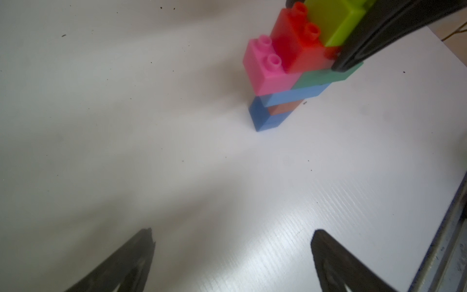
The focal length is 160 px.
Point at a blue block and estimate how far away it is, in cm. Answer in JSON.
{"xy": [295, 94], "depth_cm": 13.7}
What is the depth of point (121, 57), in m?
0.187
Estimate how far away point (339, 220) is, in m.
0.186
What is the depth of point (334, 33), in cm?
9.1
